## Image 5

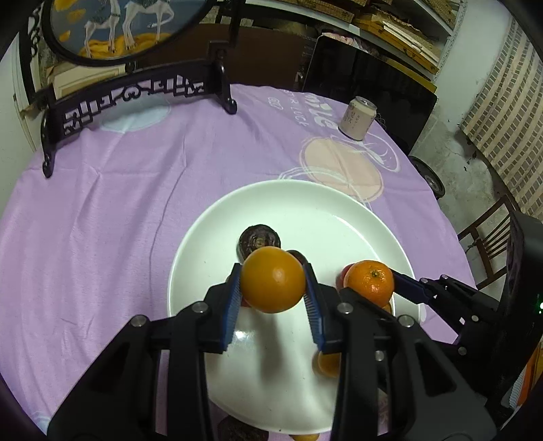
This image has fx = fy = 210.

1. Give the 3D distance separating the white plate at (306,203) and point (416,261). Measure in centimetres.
19.8
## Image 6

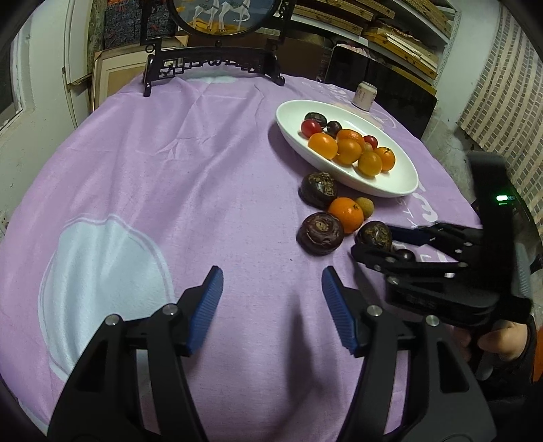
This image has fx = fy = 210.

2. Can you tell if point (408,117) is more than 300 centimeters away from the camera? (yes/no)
no
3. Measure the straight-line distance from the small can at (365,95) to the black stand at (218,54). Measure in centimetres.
45.0
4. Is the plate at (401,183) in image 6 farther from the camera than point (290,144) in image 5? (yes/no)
no
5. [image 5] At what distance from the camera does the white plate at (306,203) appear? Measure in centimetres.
24.0
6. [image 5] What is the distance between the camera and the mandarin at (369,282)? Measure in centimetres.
14.9
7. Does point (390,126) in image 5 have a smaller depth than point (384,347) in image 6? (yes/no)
no
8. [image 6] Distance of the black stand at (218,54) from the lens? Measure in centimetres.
42.1
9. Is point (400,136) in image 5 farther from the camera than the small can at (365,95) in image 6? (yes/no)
yes
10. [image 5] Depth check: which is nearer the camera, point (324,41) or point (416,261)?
point (416,261)
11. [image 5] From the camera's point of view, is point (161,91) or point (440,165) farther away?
point (440,165)
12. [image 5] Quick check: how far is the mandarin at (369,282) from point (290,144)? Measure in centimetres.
26.5
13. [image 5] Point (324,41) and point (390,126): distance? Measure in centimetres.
71.6
